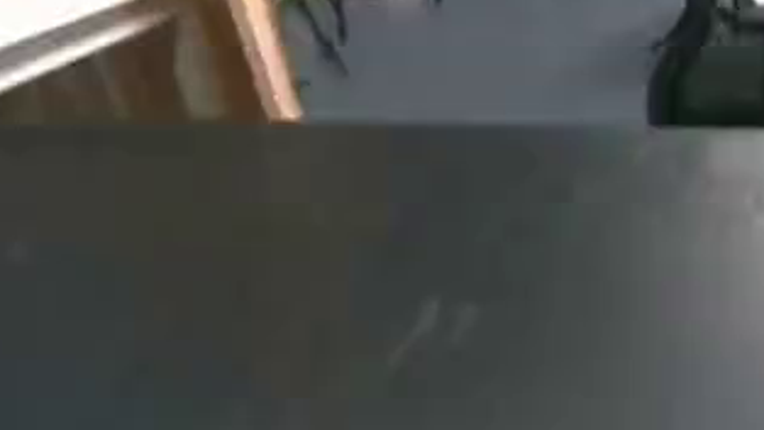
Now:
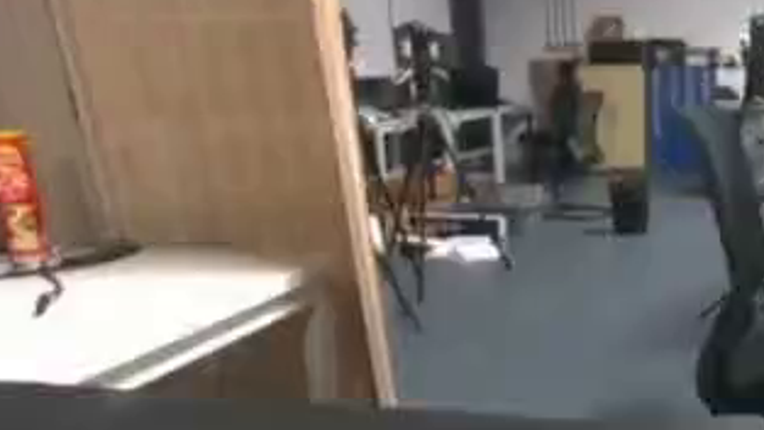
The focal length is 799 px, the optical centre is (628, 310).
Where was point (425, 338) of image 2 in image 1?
[351, 81]
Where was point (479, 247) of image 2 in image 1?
out of view
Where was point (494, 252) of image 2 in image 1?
out of view
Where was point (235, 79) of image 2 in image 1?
out of view
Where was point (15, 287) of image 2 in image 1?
out of view
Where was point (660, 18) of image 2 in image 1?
out of view
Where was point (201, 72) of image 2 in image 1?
out of view
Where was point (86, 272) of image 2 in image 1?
out of view
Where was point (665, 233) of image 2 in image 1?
out of view
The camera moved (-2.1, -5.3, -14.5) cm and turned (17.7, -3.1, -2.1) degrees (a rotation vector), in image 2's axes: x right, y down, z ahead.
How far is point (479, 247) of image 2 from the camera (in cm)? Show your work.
In image 1: out of view, so can't triangulate
Depth ≈ 475.3 cm
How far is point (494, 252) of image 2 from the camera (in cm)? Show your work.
In image 1: out of view, so can't triangulate
Depth ≈ 474.0 cm
